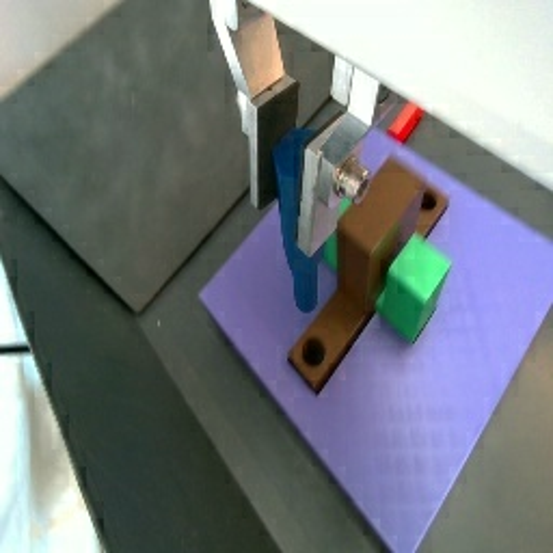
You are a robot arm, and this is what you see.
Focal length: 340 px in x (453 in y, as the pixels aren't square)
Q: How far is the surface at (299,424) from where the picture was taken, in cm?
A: Approx. 26 cm
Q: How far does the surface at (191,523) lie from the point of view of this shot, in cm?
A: Approx. 22 cm
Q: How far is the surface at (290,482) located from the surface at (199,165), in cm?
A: Approx. 28 cm
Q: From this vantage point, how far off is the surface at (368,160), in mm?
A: Approx. 348 mm
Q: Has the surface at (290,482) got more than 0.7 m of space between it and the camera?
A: No
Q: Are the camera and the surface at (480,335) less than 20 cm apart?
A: No
